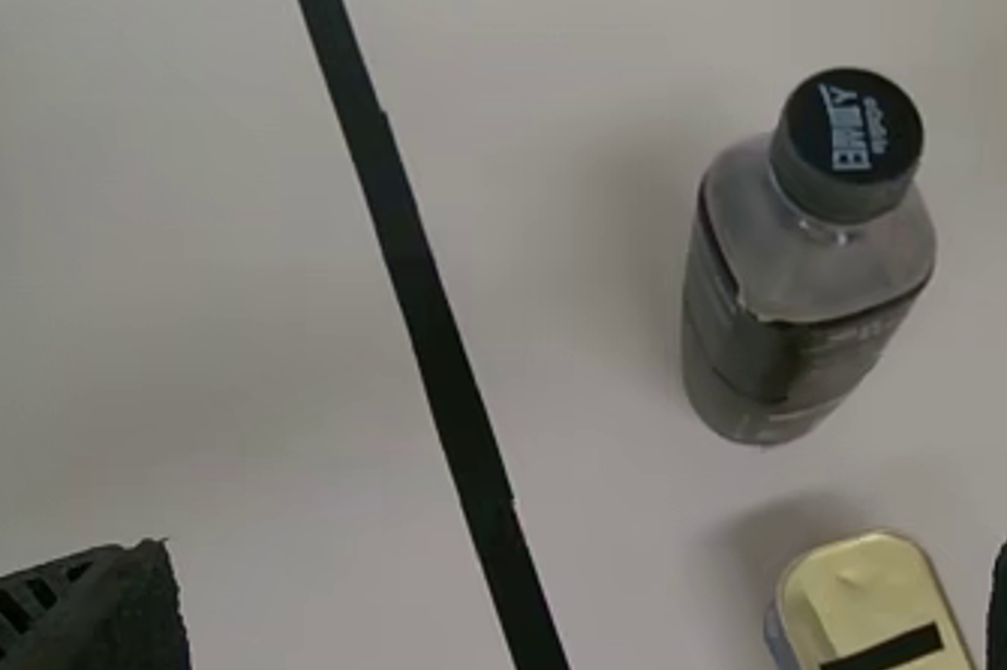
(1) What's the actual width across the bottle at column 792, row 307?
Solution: About 7.5cm across.
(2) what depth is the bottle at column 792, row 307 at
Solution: Roughly 34.9cm from the viewpoint.
